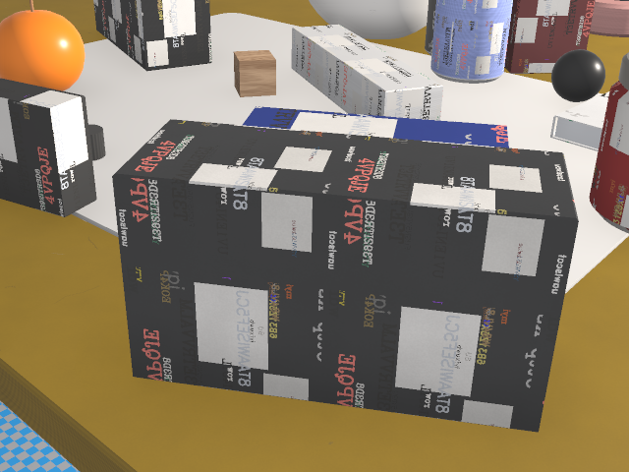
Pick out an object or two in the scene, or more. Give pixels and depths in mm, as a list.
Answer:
- cube (255,73): 670 mm

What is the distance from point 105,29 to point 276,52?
0.180 meters

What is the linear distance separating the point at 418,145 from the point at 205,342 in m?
0.119

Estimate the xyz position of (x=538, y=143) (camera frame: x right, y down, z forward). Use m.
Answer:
(0.163, -0.068, 0.597)

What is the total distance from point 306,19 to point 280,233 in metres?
0.687

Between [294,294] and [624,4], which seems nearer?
[294,294]

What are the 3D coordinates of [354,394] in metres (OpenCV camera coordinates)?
(0.016, 0.064, 0.330)

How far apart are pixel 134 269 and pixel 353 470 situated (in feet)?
0.376

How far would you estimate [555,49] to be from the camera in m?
0.756

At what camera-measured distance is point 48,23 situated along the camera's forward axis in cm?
63.4

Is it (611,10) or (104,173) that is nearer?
(104,173)

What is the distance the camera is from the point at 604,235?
0.468 meters

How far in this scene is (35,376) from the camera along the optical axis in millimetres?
348

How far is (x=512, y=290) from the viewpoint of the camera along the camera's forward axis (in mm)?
295

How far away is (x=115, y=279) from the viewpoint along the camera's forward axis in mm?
420

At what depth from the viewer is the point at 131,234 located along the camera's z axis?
0.315 metres

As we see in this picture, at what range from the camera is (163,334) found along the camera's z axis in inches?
13.16
